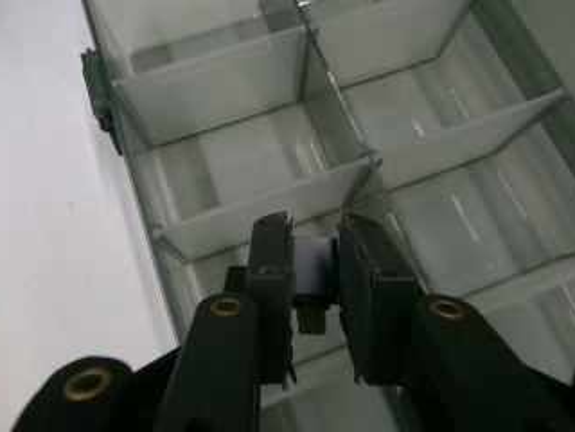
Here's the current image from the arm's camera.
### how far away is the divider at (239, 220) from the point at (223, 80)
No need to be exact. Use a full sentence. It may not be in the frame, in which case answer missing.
The divider at (239, 220) lies at a distance from the point at (223, 80) of about 5 cm.

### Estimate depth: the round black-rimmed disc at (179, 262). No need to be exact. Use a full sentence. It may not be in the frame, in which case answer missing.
missing

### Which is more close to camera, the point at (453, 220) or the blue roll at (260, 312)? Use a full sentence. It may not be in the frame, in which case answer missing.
missing

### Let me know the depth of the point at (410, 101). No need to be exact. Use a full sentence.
From the lens, the point at (410, 101) is about 16 cm away.

